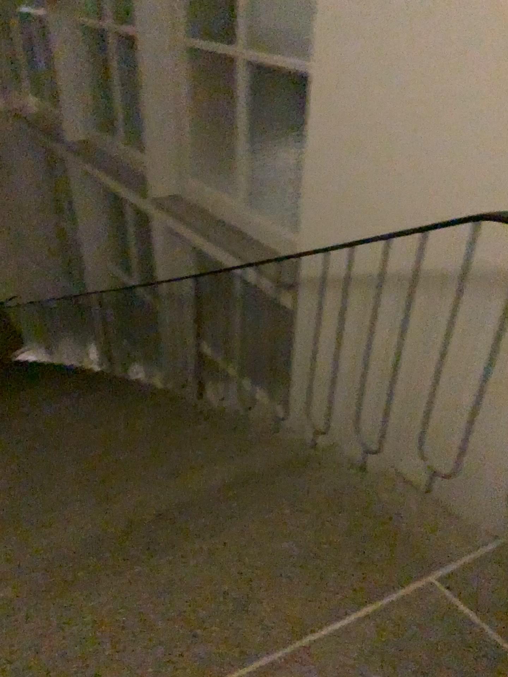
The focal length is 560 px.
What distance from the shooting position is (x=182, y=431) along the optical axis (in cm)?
291

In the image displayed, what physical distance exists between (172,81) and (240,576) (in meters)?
3.08

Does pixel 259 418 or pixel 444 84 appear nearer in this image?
pixel 444 84

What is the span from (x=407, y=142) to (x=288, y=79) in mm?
967

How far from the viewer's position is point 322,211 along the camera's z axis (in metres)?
2.42

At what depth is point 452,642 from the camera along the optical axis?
4.50 ft

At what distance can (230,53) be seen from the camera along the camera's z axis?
2955 millimetres

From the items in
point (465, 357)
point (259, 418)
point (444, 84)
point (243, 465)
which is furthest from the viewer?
point (259, 418)

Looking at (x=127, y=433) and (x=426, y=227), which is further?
(x=127, y=433)

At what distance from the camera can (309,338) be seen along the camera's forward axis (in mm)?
2660

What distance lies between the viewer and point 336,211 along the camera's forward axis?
2.35 m

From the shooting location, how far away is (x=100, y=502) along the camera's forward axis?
2.13 meters

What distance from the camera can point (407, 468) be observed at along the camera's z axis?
8.08 feet

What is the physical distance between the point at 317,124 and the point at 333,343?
0.92m

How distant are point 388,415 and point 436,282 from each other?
2.19 ft

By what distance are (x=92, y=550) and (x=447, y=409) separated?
4.52ft

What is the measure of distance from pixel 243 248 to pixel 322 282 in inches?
36.0

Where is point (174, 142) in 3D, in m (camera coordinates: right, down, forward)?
(-0.52, -1.26, 3.76)

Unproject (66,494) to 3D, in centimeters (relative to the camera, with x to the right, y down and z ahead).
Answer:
(-78, 68, 235)

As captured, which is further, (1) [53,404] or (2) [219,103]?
(1) [53,404]

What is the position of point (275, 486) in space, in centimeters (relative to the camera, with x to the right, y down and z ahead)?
(8, 55, 198)

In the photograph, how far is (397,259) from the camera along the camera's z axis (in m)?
2.18

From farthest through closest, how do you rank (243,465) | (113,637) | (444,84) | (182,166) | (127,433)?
(182,166), (127,433), (243,465), (444,84), (113,637)
